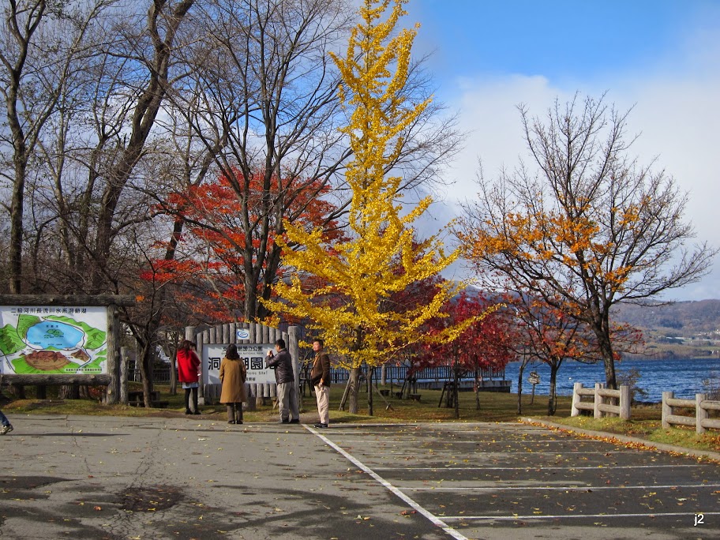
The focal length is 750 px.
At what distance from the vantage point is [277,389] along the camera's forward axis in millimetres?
18453

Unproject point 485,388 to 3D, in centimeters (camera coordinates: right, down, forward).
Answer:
(855, 807, 5138)

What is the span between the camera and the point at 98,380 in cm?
1788

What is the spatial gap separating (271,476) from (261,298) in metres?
12.5

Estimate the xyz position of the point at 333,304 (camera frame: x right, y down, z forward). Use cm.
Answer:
(-113, 147, 3216)

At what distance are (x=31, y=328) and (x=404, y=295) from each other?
14697mm

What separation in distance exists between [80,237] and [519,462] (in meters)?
16.4

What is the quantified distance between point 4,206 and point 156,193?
25.5 feet

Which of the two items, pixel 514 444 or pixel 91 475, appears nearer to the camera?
pixel 91 475

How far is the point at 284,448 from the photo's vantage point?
12930mm

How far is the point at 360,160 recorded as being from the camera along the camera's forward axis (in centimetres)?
2170

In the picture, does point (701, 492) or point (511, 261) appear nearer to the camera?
point (701, 492)

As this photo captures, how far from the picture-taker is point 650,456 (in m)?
13.1

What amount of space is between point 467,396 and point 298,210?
2213 cm

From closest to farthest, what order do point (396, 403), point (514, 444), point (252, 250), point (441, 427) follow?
point (514, 444) → point (441, 427) → point (252, 250) → point (396, 403)

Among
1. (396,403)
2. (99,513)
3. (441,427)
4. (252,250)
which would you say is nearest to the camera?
(99,513)

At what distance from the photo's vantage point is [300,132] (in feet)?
76.1

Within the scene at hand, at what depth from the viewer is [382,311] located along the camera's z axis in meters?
25.1

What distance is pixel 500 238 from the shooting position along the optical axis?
23531mm

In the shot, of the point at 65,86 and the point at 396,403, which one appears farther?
the point at 396,403

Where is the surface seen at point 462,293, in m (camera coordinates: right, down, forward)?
(4.39, 1.00, 32.25)

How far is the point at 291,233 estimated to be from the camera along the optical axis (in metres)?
19.6

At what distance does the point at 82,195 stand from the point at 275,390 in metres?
12.1
